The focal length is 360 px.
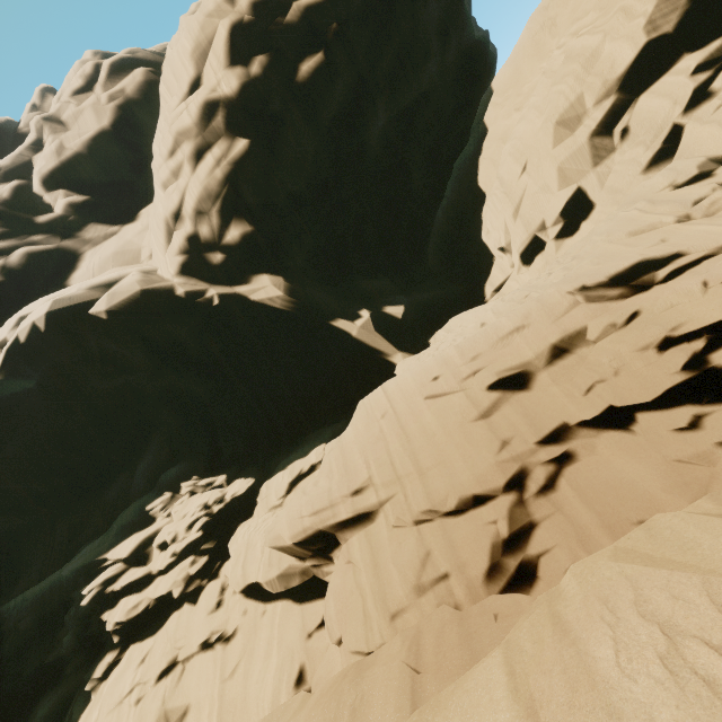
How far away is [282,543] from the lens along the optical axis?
11414 millimetres

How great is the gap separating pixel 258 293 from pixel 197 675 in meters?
16.4

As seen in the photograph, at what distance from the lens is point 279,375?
20344 millimetres

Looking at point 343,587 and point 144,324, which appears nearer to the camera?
point 343,587

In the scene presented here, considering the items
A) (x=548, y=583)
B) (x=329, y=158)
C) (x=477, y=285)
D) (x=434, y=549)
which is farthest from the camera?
(x=329, y=158)

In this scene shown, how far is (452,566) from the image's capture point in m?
8.41

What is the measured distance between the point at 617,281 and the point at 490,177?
39.3 feet

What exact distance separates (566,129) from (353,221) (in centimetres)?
1366

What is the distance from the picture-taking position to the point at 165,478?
18812 millimetres

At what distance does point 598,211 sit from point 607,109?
326 cm

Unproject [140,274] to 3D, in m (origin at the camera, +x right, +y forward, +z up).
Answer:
(-13.75, 22.50, 5.38)

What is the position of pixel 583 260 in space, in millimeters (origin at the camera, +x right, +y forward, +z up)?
(6524, 10570, 2956)

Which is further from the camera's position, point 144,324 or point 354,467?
point 144,324

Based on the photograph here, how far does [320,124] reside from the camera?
23328 mm

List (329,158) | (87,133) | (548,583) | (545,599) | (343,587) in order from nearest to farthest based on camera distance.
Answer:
1. (545,599)
2. (548,583)
3. (343,587)
4. (329,158)
5. (87,133)

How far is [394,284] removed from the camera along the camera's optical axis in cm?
2305

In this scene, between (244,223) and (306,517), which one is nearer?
(306,517)

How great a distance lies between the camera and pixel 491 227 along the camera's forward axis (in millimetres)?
17453

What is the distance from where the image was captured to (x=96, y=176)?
114 feet

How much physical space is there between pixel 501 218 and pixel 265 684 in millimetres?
18882

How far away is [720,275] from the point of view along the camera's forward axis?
284 inches

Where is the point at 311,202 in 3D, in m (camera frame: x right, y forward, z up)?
(-3.23, 23.78, 10.44)

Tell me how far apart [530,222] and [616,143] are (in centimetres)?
357
